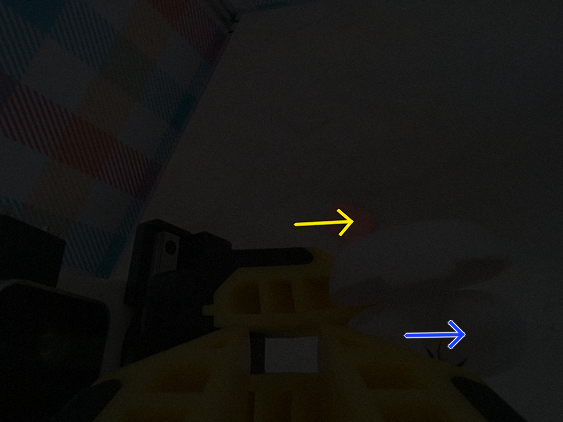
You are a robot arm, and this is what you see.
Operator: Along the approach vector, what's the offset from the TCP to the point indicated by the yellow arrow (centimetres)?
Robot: 29.6
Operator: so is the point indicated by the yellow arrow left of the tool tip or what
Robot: no
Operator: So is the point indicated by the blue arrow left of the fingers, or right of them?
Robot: right
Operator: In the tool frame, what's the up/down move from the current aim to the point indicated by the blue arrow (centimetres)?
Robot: up: 0.8
